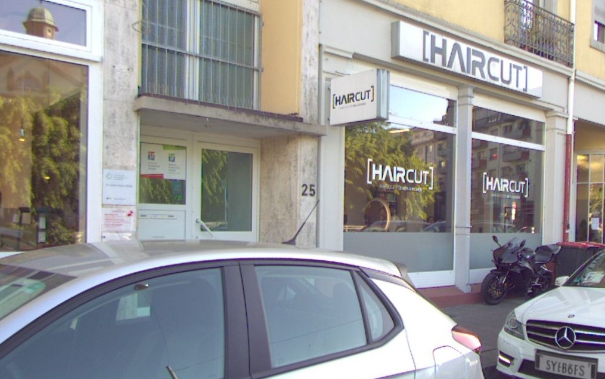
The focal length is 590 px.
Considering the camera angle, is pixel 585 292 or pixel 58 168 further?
pixel 58 168

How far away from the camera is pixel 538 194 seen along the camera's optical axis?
39.8 feet

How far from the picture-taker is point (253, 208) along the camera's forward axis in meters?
8.21

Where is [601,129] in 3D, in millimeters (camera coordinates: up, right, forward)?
(1487, 7726, 15094)

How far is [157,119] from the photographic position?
730 centimetres

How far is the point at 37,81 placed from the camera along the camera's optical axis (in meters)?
8.34

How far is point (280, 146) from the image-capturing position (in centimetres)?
811

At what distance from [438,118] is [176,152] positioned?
452 centimetres

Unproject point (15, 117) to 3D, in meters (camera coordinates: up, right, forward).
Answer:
(1.03, -4.31, 9.22)

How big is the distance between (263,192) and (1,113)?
4832 millimetres

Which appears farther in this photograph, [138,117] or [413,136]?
[413,136]

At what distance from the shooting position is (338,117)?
7942 mm

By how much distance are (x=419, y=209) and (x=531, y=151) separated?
4.56m

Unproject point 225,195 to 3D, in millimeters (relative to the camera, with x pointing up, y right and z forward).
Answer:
(-92, -1199, 9259)

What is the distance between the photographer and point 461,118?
10118mm

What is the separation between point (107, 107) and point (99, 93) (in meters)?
0.16

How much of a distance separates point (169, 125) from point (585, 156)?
14232 mm

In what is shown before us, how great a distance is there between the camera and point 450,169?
10.2 meters

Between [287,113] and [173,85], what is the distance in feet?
4.92

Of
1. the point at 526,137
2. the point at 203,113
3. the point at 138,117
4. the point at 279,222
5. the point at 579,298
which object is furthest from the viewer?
the point at 526,137

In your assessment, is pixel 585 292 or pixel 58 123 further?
pixel 58 123

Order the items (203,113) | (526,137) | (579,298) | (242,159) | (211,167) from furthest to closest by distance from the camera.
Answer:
(526,137) → (211,167) → (242,159) → (203,113) → (579,298)

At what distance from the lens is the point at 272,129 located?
25.6 feet
